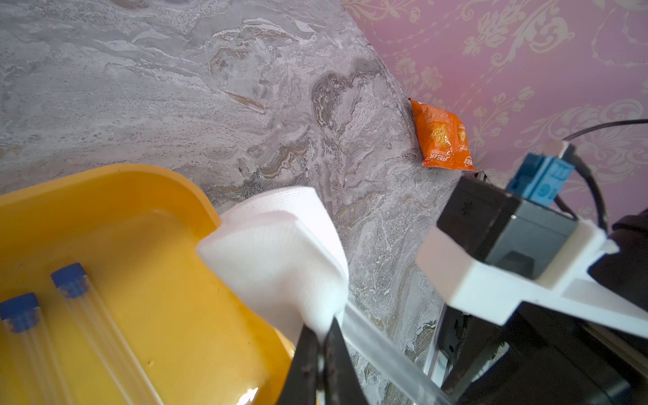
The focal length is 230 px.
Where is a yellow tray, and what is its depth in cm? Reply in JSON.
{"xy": [125, 220], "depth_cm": 18.9}
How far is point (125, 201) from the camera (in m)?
0.18
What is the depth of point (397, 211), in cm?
36.7
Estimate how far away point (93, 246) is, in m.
0.18
